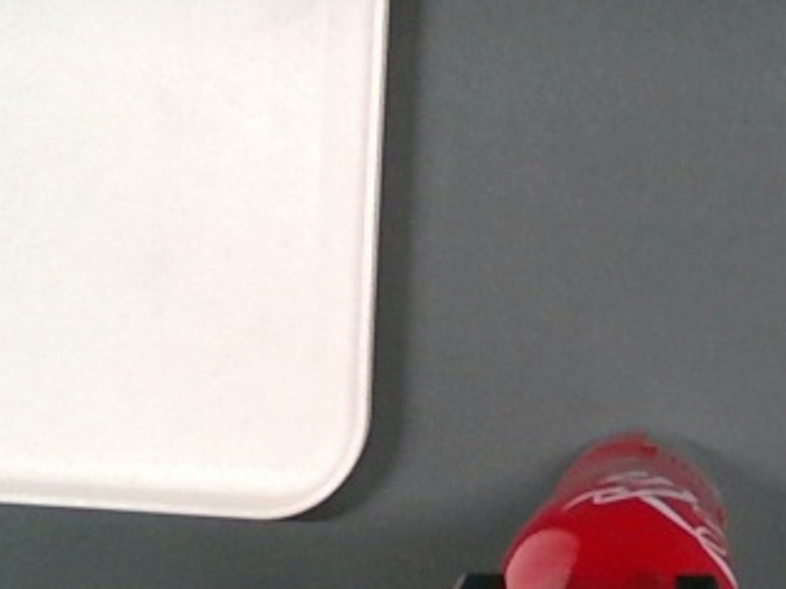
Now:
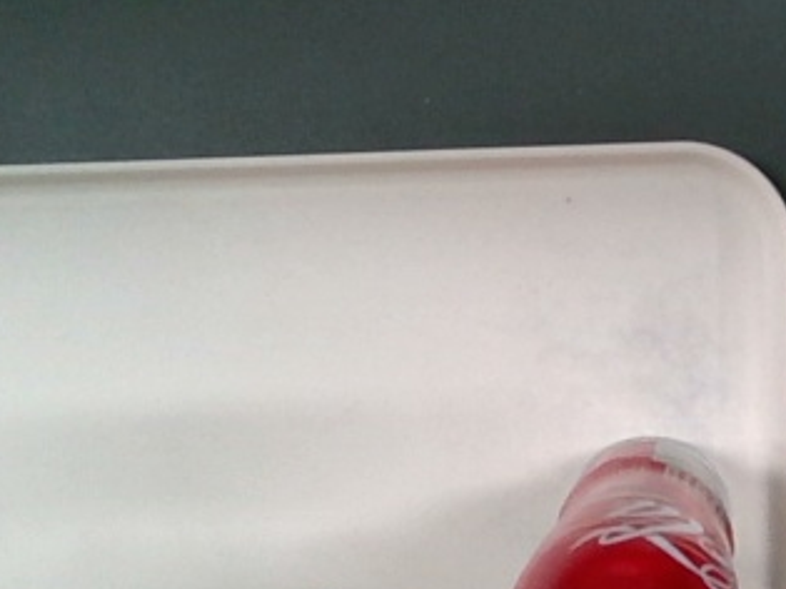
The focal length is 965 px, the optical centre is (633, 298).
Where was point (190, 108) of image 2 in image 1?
out of view
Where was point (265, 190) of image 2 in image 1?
out of view
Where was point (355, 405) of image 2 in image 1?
out of view
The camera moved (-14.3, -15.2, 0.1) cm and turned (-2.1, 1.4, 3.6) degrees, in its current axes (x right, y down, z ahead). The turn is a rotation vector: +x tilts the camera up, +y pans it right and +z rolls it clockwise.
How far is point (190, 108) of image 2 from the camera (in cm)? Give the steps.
Match in image 1: out of view, so can't triangulate
Estimated depth ≈ 31.5 cm
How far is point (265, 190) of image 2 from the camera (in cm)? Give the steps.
Match in image 1: out of view, so can't triangulate
Estimated depth ≈ 31.4 cm
